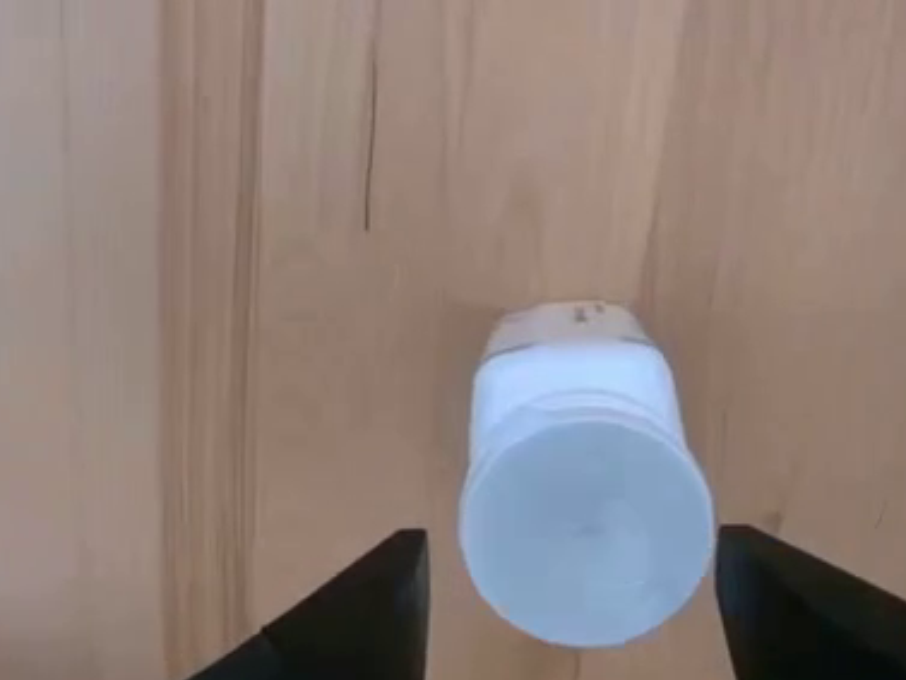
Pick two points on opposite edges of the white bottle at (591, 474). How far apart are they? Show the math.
Physical size ≈ 3.5 cm
Edges: (467, 474), (702, 474)
Apparent size = 702 − 467 = 235 px
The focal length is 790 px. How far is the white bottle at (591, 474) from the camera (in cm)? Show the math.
Depth = focal length × physical size ÷ apparent size = 790 × 3.5 ÷ 235 = 11.8 cm
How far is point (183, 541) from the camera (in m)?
0.214
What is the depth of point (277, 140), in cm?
18.2
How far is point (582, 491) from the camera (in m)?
0.116
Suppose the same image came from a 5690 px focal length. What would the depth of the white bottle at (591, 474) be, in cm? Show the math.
Depth = focal length × physical size ÷ apparent size = 5690 × 3.5 ÷ 235 = 84.7 cm
